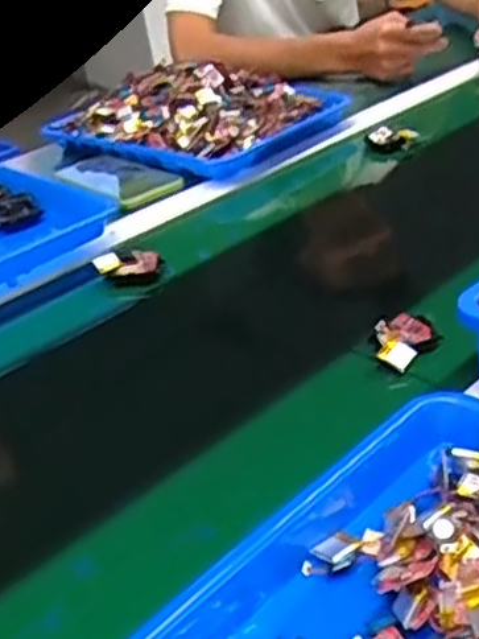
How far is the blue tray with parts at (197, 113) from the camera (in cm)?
97.8
